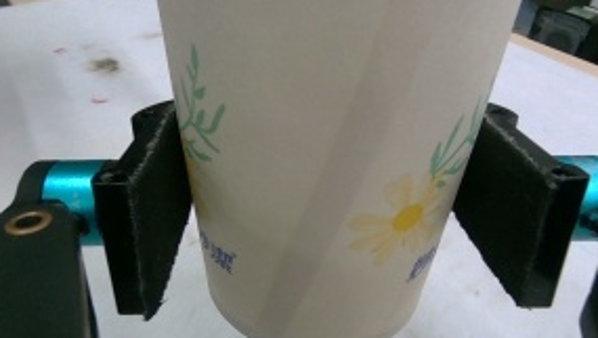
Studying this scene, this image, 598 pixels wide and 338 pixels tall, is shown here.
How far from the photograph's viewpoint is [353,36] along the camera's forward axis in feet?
0.193

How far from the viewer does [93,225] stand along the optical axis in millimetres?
74

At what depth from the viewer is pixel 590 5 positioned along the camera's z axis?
142.2cm

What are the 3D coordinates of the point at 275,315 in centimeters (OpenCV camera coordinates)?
(-0.5, 2.8, 8.9)

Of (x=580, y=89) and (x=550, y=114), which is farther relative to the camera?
(x=580, y=89)

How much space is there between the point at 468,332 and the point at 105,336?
14.8 cm

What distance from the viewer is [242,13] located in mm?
60

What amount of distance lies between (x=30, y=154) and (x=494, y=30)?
274 mm

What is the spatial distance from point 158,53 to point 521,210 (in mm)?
352

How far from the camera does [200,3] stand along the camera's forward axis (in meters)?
0.063

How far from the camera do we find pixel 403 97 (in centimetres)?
6.5

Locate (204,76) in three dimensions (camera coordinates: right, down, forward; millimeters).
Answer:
(-15, -14, 70)

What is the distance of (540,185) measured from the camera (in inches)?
2.90

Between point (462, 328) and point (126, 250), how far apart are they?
0.164 meters

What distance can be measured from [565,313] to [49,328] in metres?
0.215

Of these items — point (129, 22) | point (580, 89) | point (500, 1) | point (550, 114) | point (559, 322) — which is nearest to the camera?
point (500, 1)

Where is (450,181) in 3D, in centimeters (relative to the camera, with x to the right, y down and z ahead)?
(2.7, 0.2, 8.2)

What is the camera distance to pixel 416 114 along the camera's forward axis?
67 millimetres

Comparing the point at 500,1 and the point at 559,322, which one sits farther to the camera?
the point at 559,322

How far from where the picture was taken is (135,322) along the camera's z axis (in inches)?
7.36

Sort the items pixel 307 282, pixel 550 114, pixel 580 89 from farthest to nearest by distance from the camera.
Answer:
pixel 580 89 → pixel 550 114 → pixel 307 282

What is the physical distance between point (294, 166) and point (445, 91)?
25mm

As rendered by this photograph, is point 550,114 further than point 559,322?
Yes
